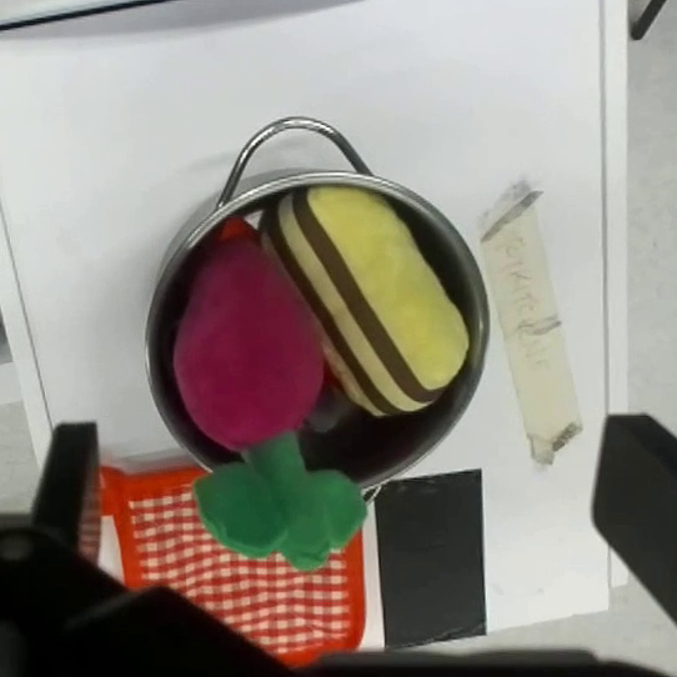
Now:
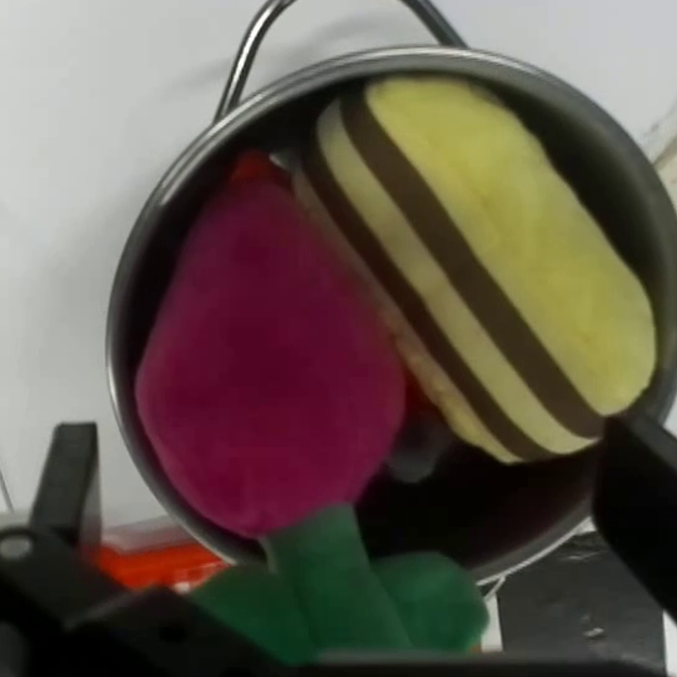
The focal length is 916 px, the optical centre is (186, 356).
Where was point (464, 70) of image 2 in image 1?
[365, 186]
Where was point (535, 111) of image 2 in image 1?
[405, 211]
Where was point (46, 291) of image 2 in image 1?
[92, 295]
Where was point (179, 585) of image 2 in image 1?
[167, 496]
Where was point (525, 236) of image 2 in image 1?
[393, 284]
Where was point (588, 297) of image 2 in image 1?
[426, 320]
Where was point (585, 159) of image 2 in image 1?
[432, 240]
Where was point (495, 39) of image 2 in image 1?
[390, 154]
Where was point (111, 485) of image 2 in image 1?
[124, 427]
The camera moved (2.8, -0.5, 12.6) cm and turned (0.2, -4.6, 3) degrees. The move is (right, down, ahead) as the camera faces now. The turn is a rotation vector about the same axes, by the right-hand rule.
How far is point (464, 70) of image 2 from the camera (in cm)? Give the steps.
In image 1: (365, 186)
Lens distortion: small
Without the rotation = (365, 186) rotated by (-0.2, 4.6, -3) degrees = (433, 175)
Disparity in y = 175 − 70 = 105 px
Pixels from centre = 175 − 356 = -181 px
Depth = (focal length × move down − pixels from centre × move ahead) ÷ disparity = (916 × (-0.5) − (-181) × 12.6) ÷ 105 = (-458 − (-2280.6)) ÷ 105 = 1822.6 ÷ 105 = 17.4 cm
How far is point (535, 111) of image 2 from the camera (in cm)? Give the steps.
In image 1: (405, 211)
Lens distortion: small
Without the rotation = (405, 211) rotated by (-0.2, 4.6, -3) degrees = (476, 198)
Disparity in y = 198 − 111 = 87 px
Pixels from centre = 198 − 356 = -158 px
Depth = (focal length × move down − pixels from centre × move ahead) ÷ disparity = (916 × (-0.5) − (-158) × 12.6) ÷ 87 = (-458 − (-1990.8)) ÷ 87 = 1532.8 ÷ 87 = 17.6 cm
